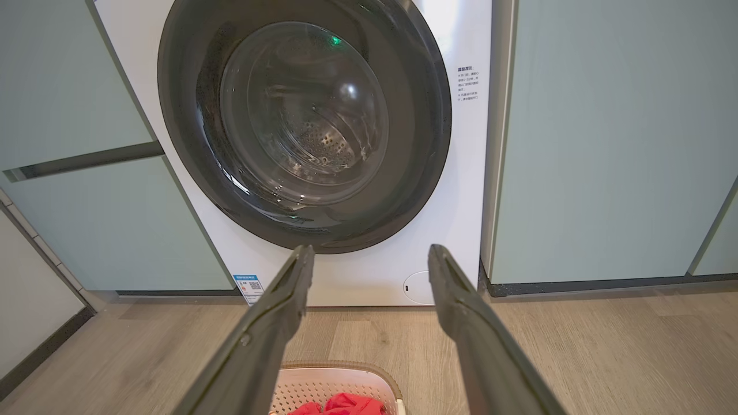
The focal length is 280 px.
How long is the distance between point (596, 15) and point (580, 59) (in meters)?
0.059

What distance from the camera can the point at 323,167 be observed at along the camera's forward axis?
55.9 cm

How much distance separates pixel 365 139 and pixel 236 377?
47.7 cm

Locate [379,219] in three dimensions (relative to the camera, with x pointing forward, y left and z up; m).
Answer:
(0.540, -0.025, -0.026)

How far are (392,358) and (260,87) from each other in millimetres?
606

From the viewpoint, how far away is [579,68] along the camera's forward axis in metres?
0.424

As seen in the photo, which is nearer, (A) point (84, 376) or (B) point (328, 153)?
(B) point (328, 153)

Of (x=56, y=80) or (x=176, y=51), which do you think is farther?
(x=56, y=80)

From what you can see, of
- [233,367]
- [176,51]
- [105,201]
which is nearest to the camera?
[233,367]

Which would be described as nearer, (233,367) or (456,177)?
(233,367)

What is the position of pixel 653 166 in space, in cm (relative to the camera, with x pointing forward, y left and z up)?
(48.5, -51.3, 7.2)

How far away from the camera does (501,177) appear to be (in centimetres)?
52.1

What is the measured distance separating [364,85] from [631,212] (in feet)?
1.846

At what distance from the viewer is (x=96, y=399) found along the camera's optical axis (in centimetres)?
64.1

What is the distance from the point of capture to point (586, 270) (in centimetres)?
60.9

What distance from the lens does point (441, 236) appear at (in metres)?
0.584

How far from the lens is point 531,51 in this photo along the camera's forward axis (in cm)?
41.9

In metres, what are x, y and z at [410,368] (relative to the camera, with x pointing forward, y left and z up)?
(0.596, -0.092, -0.342)

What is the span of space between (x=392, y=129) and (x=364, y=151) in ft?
0.245

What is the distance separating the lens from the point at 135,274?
80.1 centimetres

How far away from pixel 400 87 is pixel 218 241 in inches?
20.95

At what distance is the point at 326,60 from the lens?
458mm

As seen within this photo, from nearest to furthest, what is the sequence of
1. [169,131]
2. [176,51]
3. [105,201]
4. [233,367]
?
[233,367], [176,51], [169,131], [105,201]
